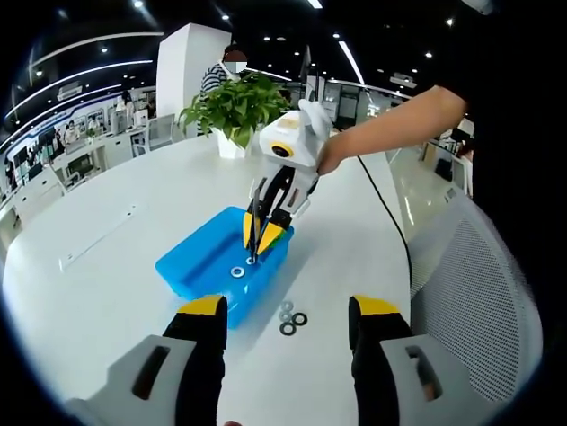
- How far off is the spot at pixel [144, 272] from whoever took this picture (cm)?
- 23.2 cm
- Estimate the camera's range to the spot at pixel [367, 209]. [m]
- 0.442 m
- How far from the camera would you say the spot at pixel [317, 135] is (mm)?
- 204 mm
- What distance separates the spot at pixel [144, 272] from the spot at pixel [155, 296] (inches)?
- 2.2 in
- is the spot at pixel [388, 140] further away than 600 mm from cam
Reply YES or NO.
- NO
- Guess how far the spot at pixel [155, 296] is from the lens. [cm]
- 20.4 cm
